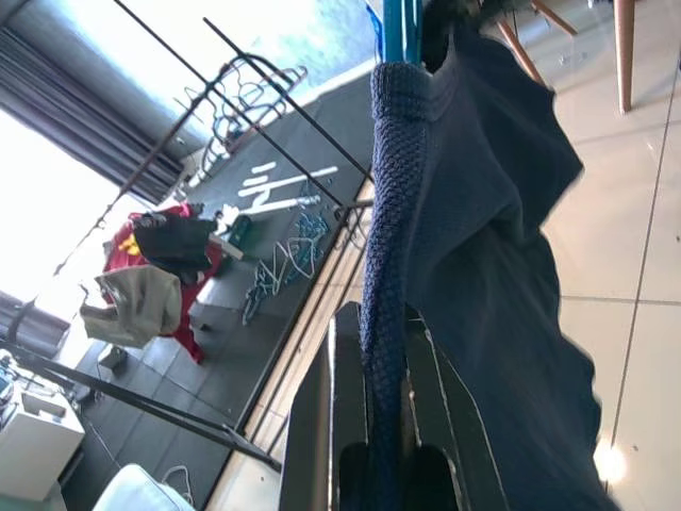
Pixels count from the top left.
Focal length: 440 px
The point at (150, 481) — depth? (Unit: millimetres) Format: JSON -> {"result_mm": 1254}
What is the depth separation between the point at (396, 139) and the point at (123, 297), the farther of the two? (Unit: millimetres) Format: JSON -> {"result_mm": 914}
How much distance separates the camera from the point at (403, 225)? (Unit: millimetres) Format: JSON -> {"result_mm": 79}
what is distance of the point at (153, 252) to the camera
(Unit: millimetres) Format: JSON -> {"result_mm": 1053}
